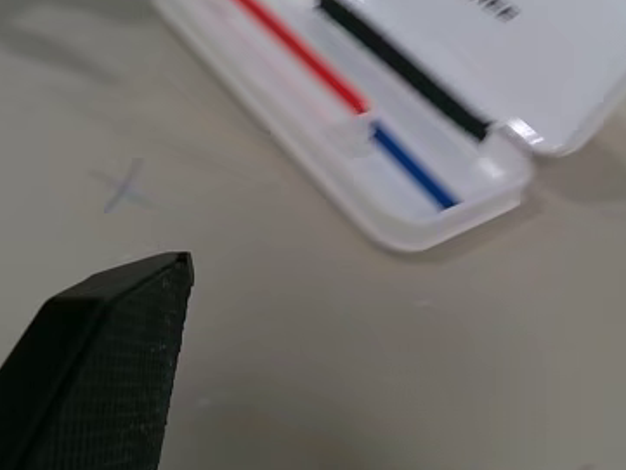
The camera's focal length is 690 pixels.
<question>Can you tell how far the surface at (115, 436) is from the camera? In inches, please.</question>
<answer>around 3.0 inches</answer>
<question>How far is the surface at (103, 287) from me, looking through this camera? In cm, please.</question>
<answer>around 8.2 centimeters</answer>
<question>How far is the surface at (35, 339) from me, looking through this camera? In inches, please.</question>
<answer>around 2.8 inches</answer>
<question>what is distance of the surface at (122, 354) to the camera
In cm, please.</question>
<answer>around 7.8 centimeters</answer>
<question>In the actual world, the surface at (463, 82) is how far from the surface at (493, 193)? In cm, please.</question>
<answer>around 7.6 centimeters</answer>
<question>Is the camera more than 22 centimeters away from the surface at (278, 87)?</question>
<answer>yes</answer>
